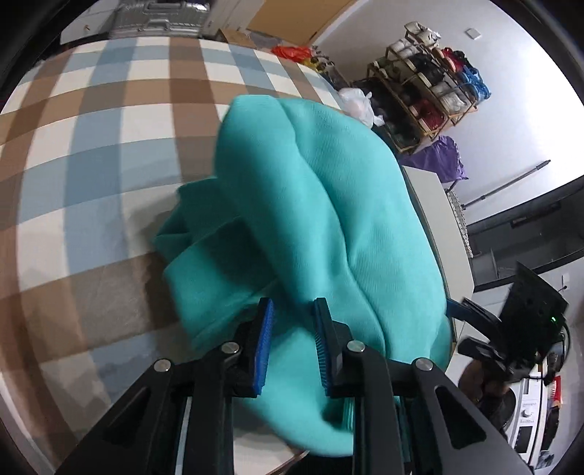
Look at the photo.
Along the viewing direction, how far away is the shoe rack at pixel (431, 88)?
Roughly 76.2 cm from the viewpoint.

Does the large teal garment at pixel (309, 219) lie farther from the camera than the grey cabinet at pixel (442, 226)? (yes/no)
No.

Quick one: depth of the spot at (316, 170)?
Roughly 11.5 cm from the viewpoint.

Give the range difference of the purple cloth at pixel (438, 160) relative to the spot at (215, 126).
The purple cloth at pixel (438, 160) is farther by 70.6 cm.

